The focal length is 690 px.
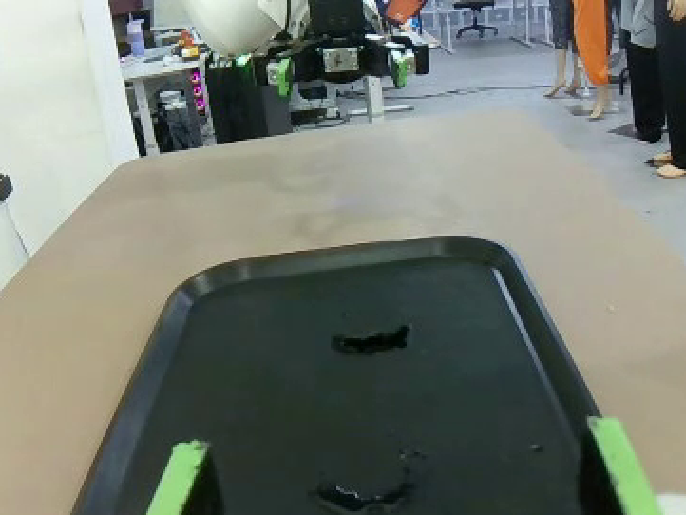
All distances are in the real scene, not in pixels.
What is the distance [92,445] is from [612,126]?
3.926m

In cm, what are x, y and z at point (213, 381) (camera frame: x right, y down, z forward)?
(-7.8, 7.5, 41.1)

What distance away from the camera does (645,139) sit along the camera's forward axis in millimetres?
3516

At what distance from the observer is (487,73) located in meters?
4.864

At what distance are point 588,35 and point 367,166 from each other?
3.569m

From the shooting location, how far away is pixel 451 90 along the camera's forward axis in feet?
14.944

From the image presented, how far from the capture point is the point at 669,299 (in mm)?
409

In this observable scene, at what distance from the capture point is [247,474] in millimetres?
330

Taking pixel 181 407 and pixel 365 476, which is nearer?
pixel 365 476

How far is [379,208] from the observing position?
64.3 cm

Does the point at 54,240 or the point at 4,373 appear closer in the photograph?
the point at 4,373

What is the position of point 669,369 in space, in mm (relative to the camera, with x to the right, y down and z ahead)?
(178, 62, 348)

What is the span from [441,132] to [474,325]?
1.528 feet

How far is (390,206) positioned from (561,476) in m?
0.386

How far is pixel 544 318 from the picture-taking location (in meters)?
0.399

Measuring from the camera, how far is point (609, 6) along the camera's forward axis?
3812 mm

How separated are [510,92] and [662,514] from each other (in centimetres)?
459.7

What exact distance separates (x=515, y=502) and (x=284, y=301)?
9.94 inches

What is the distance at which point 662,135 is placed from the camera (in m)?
3.446

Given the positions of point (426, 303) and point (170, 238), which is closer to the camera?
point (426, 303)

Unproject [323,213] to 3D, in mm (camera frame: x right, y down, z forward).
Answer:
(-18, -41, 650)

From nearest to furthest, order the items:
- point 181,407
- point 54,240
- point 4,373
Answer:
point 181,407, point 4,373, point 54,240

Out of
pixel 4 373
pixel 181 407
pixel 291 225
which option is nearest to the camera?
pixel 181 407
